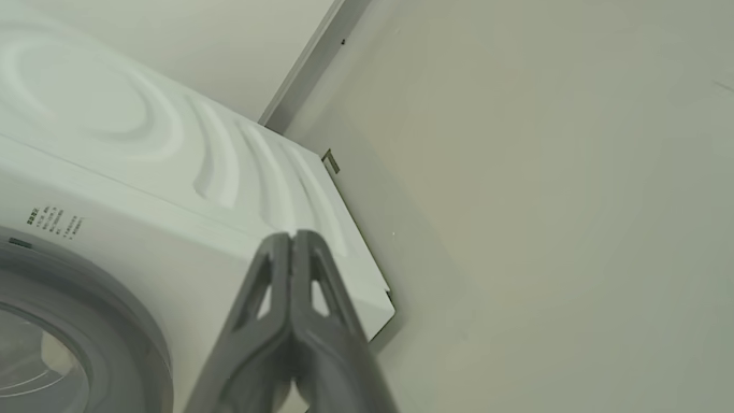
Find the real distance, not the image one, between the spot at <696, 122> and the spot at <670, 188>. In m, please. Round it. 0.07 meters
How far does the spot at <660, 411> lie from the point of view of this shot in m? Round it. 0.47 meters
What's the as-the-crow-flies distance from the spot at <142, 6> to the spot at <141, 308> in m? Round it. 0.72 meters
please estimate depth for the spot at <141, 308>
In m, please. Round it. 0.56 meters
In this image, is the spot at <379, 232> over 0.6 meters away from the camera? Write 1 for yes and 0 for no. 1
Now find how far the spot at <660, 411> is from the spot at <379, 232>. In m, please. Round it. 0.49 meters
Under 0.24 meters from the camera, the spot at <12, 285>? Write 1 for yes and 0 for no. 0
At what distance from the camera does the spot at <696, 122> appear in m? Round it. 0.55 meters
